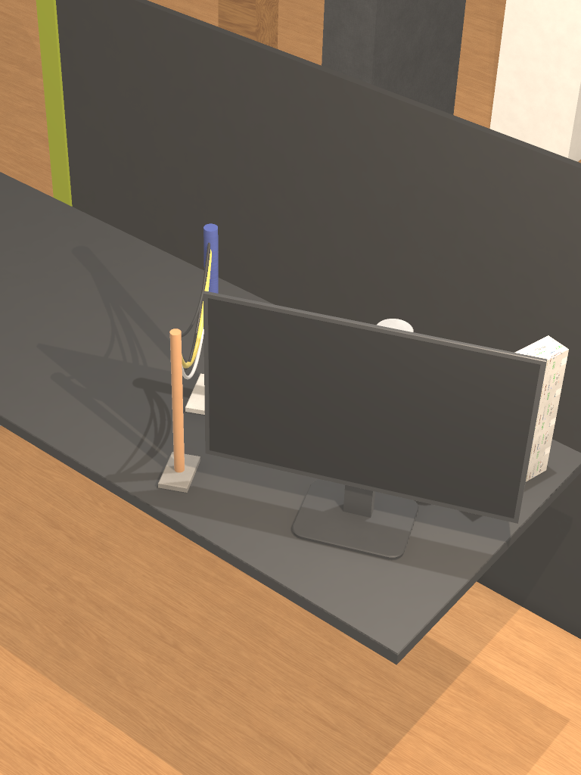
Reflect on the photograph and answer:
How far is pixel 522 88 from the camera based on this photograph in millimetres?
5481

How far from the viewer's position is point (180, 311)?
3.285 m

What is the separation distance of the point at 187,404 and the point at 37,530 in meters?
1.105

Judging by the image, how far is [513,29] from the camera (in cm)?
537.9

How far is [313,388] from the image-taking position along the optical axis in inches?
101.86

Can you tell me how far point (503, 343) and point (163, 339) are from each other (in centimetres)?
79.9

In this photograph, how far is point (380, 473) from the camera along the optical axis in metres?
2.663

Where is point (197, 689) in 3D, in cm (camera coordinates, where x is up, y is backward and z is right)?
(-74.3, -351.1, -23.0)

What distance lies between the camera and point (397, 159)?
3272 mm

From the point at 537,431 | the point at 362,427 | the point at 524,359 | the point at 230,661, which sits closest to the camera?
the point at 524,359

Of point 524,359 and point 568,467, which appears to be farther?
point 568,467

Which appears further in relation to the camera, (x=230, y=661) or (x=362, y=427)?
(x=230, y=661)

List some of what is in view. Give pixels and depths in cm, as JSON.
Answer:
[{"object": "monitor", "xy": [368, 418], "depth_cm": 259.2}]

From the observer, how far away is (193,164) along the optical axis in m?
3.725

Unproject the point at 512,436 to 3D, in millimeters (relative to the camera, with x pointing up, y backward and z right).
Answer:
(-86, -2518, 393)

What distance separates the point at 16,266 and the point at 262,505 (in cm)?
101.3

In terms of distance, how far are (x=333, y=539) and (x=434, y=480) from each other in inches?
9.03

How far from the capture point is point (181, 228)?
3.881 metres
